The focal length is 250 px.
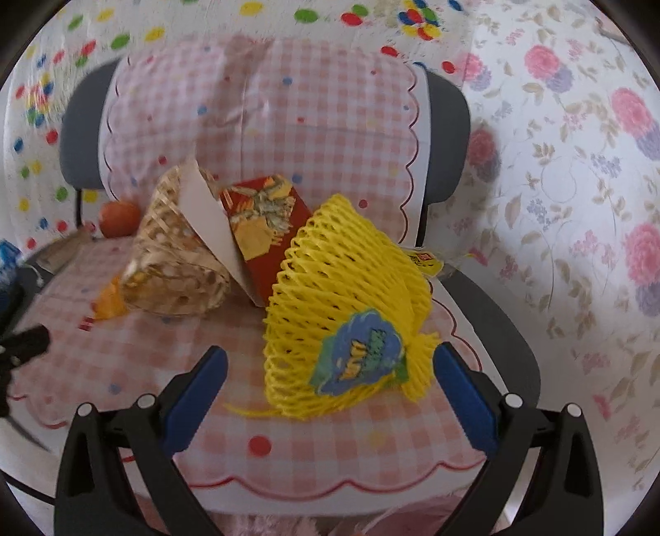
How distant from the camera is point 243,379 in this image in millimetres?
187

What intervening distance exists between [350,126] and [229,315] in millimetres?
305

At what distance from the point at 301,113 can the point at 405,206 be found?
226 mm

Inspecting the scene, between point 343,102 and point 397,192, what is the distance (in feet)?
0.559

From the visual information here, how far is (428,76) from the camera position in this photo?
30.6cm

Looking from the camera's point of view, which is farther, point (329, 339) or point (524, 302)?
point (524, 302)

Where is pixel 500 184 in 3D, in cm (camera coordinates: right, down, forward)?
(42.2, -23.2, 48.8)

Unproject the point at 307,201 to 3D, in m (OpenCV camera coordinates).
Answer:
(-0.034, -0.120, 0.383)

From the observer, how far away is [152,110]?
25.0 centimetres

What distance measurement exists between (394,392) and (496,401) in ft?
0.492

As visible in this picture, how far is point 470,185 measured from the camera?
1.928 ft

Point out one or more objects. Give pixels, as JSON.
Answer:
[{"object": "carton", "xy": [264, 222]}, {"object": "yellow net", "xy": [342, 304]}]

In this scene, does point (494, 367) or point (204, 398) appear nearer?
point (204, 398)

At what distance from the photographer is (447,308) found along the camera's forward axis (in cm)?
30.5

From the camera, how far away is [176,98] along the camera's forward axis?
0.816 feet

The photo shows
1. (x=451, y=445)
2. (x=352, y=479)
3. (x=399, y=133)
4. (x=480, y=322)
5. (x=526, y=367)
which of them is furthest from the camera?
(x=399, y=133)

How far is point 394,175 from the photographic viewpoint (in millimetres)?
375

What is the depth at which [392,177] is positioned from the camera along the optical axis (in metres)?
0.376
